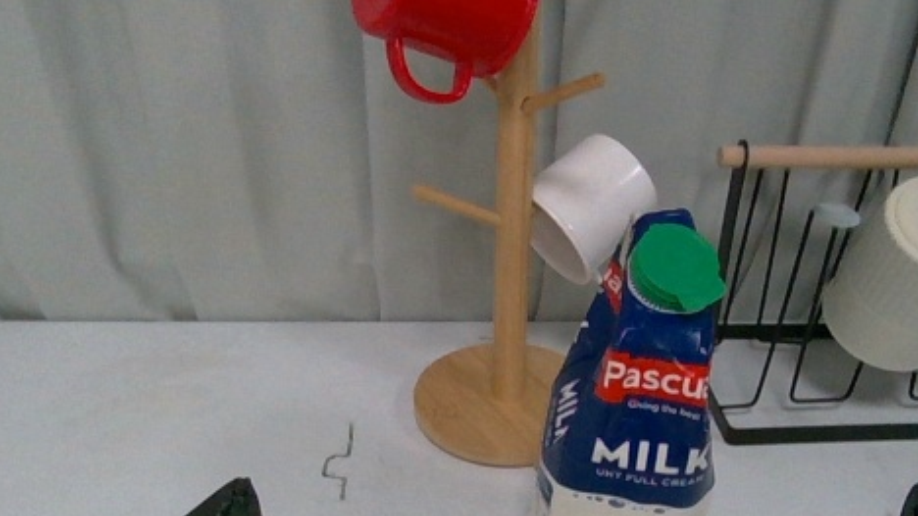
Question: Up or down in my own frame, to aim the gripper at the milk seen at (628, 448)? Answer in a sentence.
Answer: For pointing at the milk seen at (628, 448), the required vertical shift in the gripper's own frame is down.

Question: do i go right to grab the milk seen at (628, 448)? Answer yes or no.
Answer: Yes

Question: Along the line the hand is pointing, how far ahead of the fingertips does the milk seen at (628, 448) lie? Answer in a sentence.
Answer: Depth-wise, along the approach, the milk seen at (628, 448) lies in front of the fingers by 0.149 m.

